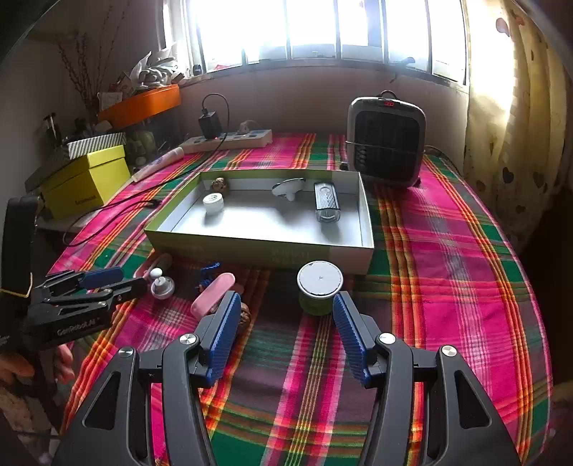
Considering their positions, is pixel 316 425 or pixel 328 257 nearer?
pixel 316 425

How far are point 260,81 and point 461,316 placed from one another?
2.259 feet

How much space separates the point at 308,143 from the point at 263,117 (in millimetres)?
209

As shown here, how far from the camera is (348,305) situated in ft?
0.331

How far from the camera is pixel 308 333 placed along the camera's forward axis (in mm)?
159

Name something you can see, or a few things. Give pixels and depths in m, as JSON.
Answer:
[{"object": "white cap", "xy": [213, 203], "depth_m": 0.274}, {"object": "white knob", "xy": [288, 188], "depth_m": 0.273}, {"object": "plaid cloth", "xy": [447, 272], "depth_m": 0.182}, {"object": "green jar", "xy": [318, 287], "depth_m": 0.154}, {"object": "black grater", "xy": [325, 201], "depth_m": 0.245}, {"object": "nut", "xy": [218, 184], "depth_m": 0.297}]

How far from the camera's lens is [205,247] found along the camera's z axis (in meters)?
0.207

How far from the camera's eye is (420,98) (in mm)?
441

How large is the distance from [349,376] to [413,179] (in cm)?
28.0

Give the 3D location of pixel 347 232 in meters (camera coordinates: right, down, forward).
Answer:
(0.070, -0.009, 0.237)

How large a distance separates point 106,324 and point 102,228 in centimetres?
28.4

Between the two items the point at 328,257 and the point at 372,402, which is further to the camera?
the point at 328,257

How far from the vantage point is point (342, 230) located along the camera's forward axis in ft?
0.791

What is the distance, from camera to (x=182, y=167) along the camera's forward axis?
0.450 metres

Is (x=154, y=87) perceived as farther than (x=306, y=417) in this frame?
Yes

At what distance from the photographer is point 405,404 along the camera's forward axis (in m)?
0.043

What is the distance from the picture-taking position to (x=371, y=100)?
243mm

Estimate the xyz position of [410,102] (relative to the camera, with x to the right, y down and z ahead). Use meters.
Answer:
(0.357, -0.390, 0.458)
